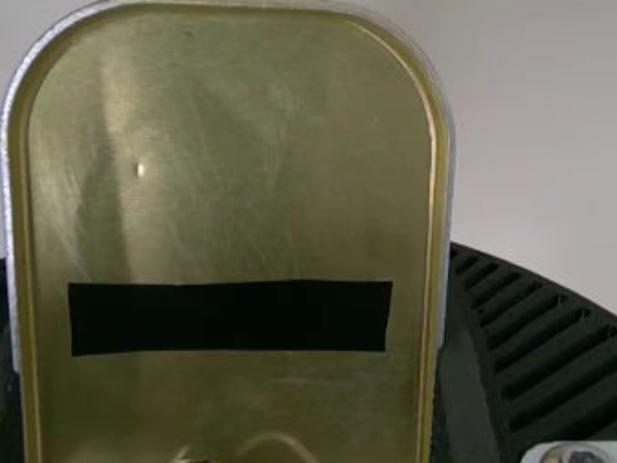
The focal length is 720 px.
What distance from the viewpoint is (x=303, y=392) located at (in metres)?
0.095

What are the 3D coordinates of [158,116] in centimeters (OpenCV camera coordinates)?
(-1.9, -1.4, 8.9)

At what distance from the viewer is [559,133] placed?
0.302 m

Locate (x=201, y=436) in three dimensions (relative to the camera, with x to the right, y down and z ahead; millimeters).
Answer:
(-14, 27, 95)

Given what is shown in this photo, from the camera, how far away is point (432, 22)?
0.297 m

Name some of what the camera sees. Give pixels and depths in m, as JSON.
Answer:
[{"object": "SPAM tin", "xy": [230, 179], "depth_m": 0.091}]

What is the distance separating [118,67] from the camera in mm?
88

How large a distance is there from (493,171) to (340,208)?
0.221 meters

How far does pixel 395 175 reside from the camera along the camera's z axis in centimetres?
9.2

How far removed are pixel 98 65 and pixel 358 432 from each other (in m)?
0.058

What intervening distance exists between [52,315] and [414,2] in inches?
9.54

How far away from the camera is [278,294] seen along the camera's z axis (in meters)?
0.093

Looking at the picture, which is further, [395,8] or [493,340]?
[395,8]

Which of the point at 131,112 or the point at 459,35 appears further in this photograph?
the point at 459,35

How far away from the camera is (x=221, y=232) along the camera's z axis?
92mm

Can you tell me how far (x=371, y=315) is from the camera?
3.71 inches

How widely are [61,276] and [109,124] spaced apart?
0.020 metres

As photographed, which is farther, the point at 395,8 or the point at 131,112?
the point at 395,8
